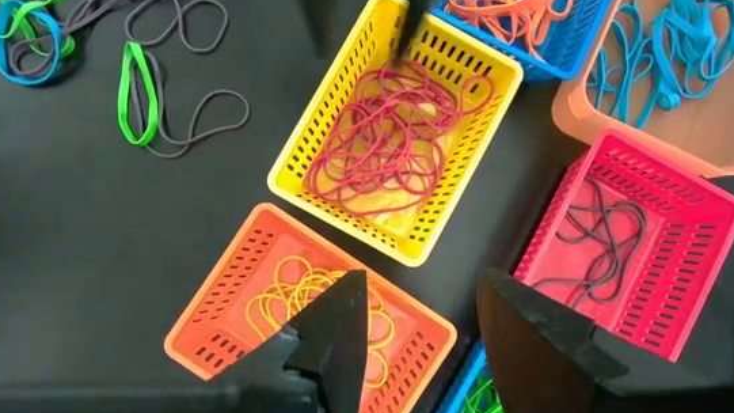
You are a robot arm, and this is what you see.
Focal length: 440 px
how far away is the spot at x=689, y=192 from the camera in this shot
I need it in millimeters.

301 mm

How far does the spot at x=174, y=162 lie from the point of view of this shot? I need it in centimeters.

33.7 cm

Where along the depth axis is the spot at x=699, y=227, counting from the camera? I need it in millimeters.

311 mm

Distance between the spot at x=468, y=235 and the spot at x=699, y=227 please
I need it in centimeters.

16.4 cm

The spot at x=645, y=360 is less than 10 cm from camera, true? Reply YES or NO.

YES

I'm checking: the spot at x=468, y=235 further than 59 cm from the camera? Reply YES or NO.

NO

